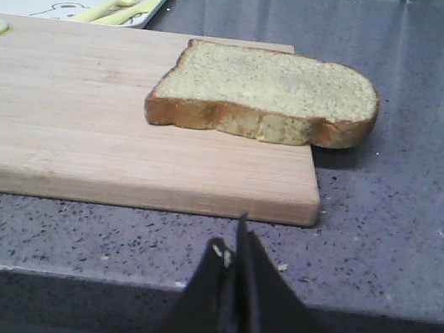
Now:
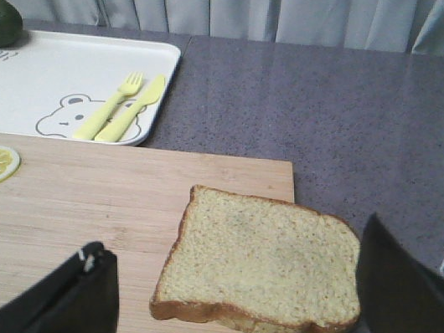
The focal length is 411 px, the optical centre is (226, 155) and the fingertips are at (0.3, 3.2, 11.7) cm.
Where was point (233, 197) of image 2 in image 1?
[234, 48]
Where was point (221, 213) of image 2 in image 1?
[221, 56]
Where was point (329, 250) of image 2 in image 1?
[336, 81]
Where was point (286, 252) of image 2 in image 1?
[291, 79]
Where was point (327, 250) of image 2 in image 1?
[335, 81]
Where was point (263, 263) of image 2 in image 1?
[267, 84]
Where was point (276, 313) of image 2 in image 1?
[282, 110]
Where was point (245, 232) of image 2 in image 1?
[247, 66]
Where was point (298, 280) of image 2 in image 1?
[305, 95]
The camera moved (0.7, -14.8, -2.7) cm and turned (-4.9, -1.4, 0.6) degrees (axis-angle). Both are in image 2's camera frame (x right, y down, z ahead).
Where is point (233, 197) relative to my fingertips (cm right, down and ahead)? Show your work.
Same point in image 1: (234, 48)
Lens distortion: small
Corrected for the turn = (234, 48) rotated by (4.9, 1.4, -0.6) degrees = (243, 9)
Shift in y = 9 − 197 = -188 px
Pixels from centre = 9 − 155 = -146 px
Depth = (focal length × move down − pixels from centre × move ahead) / shift = (411 × (-14.8) − (-146) × (-2.7)) / (-188) = (-6082.8 − 394.2) / (-188) = -6477 / (-188) = 34.5 cm
Right of the camera = (x − centre x) × depth / focal length = (233 − 226) × 34.5 / 411 = 0.6 cm
Down from the camera = (y − centre y) × depth / focal length = (197 − 155) × 34.5 / 411 = 3.5 cm
From the fingertips = (right, down, depth) − fingertips = (0.6, 3.5, 34.5) − (0.3, 3.2, 11.7) = (0.3, 0.3, 22.8) cm
Would the fingertips close on that exact spot? no
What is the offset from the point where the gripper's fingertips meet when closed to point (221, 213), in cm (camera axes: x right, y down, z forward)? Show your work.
Same point in image 1: (221, 56)
Lens distortion: small
Corrected for the turn = (221, 56) rotated by (4.9, 1.4, -0.6) degrees = (230, 18)
Shift in y = 18 − 213 = -195 px
Pixels from centre = 18 − 155 = -137 px
Depth = (focal length × move down − pixels from centre × move ahead) / shift = (411 × (-14.8) − (-137) × (-2.7)) / (-195) = (-6082.8 − 369.9) / (-195) = -6452.7 / (-195) = 33.1 cm
Right of the camera = (x − centre x) × depth / focal length = (221 − 226) × 33.1 / 411 = -0.4 cm
Down from the camera = (y − centre y) × depth / focal length = (213 − 155) × 33.1 / 411 = 4.7 cm
From the fingertips = (right, down, depth) − fingertips = (-0.4, 4.7, 33.1) − (0.3, 3.2, 11.7) = (-0.7, 1.5, 21.4) cm
Would the fingertips close on that exact spot? no
